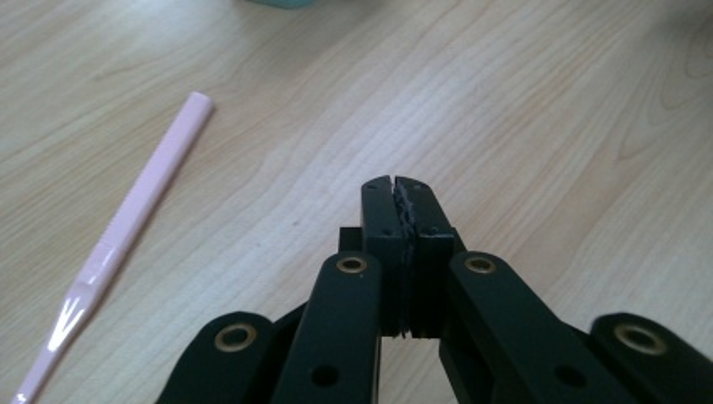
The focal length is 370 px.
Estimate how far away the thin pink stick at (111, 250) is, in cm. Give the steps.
True span ~ 1.5 cm
Opposite edges: (96, 242), (124, 258)
Span in pixels = sqrt((124 - 96)**2 + (258 - 242)**2) = 32 px
Distance = focal length * true span / span in pixels = 370 * 1.5 / 32 = 17.3 cm
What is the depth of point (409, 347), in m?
0.161
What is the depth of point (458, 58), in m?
0.207
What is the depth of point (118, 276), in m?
0.162
